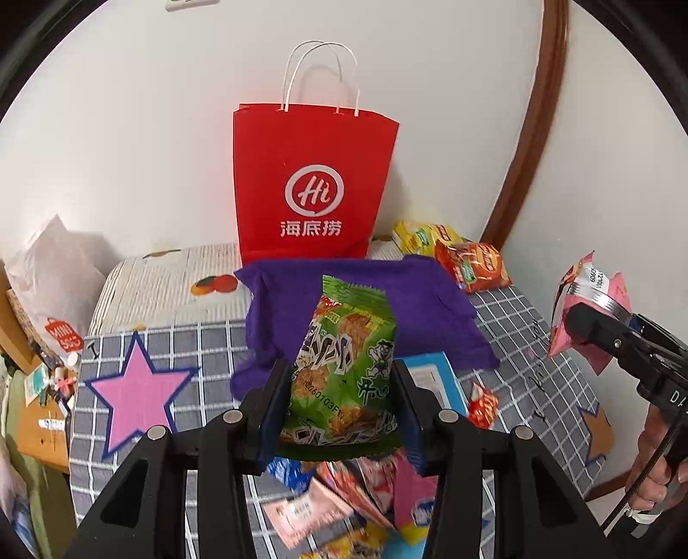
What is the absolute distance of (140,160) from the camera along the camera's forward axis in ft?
1.023

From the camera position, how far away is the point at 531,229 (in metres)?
0.585

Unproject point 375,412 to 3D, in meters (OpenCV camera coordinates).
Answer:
(0.014, 0.044, 0.095)

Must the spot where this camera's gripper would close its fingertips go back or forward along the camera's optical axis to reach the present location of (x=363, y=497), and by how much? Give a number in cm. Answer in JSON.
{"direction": "forward", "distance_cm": 7.6}

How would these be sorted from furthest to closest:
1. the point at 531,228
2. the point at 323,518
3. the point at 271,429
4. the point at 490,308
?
the point at 531,228, the point at 490,308, the point at 323,518, the point at 271,429

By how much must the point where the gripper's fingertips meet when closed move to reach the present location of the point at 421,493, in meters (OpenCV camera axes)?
(0.072, 0.135, 0.046)

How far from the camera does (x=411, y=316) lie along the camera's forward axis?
16.60 inches

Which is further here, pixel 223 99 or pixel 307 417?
pixel 223 99

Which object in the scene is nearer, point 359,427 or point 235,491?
point 235,491

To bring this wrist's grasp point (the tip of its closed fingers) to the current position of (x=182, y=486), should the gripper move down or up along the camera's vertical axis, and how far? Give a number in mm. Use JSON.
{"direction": "down", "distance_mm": 26}

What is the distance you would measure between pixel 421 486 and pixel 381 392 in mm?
163

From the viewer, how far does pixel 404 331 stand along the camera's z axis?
396 millimetres

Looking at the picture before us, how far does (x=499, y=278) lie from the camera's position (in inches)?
19.74

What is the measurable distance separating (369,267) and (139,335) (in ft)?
1.279

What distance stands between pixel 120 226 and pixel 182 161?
190 mm

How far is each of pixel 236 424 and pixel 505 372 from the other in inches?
16.95

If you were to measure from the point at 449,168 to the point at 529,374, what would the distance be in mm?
474

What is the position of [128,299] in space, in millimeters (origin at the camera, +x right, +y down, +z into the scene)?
(-362, 1, 348)

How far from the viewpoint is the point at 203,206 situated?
1.390 feet

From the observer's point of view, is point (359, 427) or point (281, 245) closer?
point (359, 427)

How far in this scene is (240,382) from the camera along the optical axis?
10.86 inches

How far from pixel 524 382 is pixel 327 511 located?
36.5 centimetres

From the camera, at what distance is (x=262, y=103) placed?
0.328 meters

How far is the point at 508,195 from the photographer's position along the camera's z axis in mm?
598

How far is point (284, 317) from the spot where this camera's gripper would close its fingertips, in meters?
0.260

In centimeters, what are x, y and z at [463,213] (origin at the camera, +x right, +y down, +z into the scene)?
(34.2, -23.4, 64.3)

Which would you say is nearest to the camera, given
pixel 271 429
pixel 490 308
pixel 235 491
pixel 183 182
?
pixel 235 491
